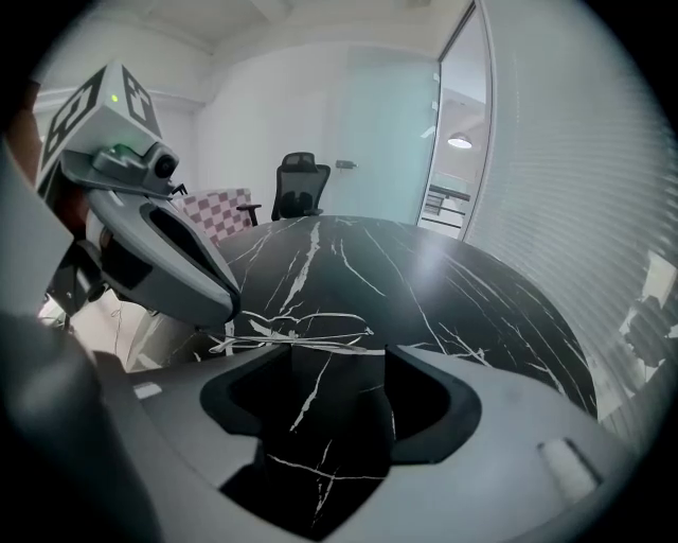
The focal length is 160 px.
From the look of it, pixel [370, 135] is 1.25 metres from the camera.
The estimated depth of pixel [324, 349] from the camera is 0.13 metres.
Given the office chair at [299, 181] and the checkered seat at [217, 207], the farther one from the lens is the office chair.
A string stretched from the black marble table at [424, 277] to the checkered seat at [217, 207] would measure 1.34 metres.
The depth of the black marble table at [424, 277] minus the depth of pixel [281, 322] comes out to 0.10 metres.
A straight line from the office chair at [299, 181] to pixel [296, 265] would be 1.37 metres long.
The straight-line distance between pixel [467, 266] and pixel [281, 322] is 0.39 metres.
